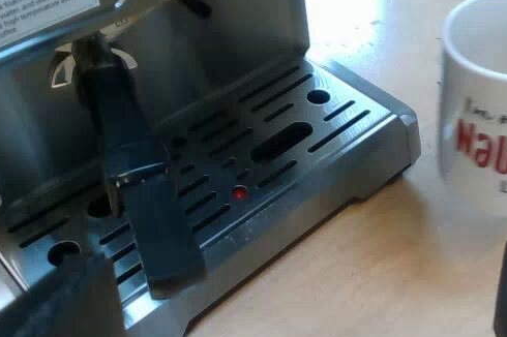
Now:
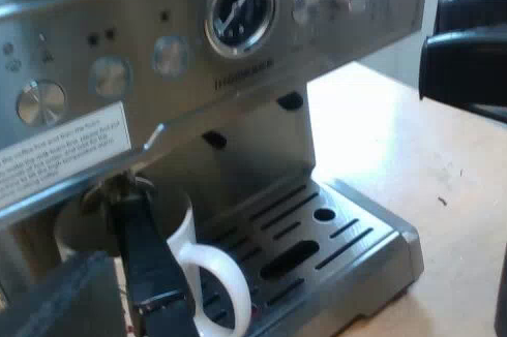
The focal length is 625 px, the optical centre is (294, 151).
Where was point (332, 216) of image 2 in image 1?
[326, 98]
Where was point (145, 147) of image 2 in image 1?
[116, 5]
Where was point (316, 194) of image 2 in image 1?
[309, 76]
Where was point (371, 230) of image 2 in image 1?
[368, 112]
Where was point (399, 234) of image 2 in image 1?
[397, 117]
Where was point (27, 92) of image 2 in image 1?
out of view
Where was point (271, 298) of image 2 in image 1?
[262, 180]
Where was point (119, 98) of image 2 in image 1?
out of view
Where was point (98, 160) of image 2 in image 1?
[63, 18]
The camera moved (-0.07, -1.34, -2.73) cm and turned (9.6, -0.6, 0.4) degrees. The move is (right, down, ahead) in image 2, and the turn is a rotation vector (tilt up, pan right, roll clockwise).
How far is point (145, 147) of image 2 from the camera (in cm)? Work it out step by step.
Match in image 1: (116, 5)
Lens distortion: small
Corrected for the turn = (116, 5) rotated by (-9.6, 0.6, -0.4) degrees = (127, 114)
Parallax in y = 114 - 147 = -33 px
Pixels from centre = 114 - 151 = -37 px
Depth = (focal length · move down - pixels from centre · move ahead) / parallax = (625 · (-1.34) - (-37) · (-2.73)) / (-33) = (-837.5 - 101.01) / (-33) = -938.51 / (-33) = 28.4 cm
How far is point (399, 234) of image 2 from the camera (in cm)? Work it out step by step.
Match in image 1: (397, 117)
Lens distortion: small
Corrected for the turn = (397, 117) rotated by (-9.6, 0.6, -0.4) degrees = (404, 221)
Parallax in y = 221 - 234 = -13 px
Pixels from centre = 221 - 151 = 70 px
Depth = (focal length · move down - pixels from centre · move ahead) / parallax = (625 · (-1.34) - 70 · (-2.73)) / (-13) = (-837.5 - (-191.1)) / (-13) = -646.4 / (-13) = 49.7 cm
